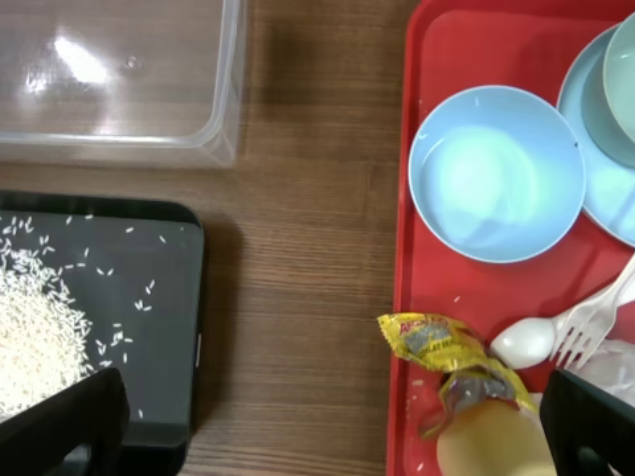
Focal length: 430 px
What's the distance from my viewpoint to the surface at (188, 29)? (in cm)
34 centimetres
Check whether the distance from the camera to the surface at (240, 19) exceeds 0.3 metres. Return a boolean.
False
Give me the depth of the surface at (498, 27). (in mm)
332 millimetres
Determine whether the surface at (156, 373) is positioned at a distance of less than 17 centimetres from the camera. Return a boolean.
False
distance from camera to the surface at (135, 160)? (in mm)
308 millimetres
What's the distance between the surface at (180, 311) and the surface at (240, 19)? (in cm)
20 centimetres
